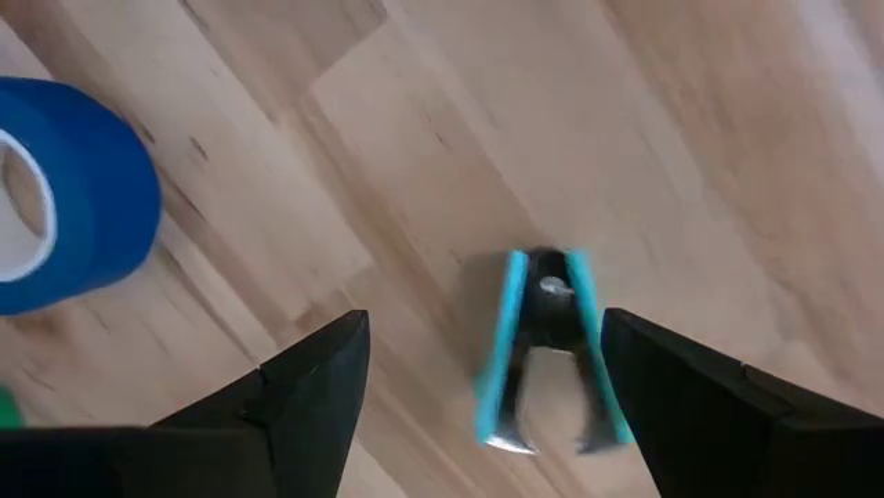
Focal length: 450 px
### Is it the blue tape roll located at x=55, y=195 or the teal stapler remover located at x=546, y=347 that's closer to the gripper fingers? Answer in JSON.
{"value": "teal stapler remover"}

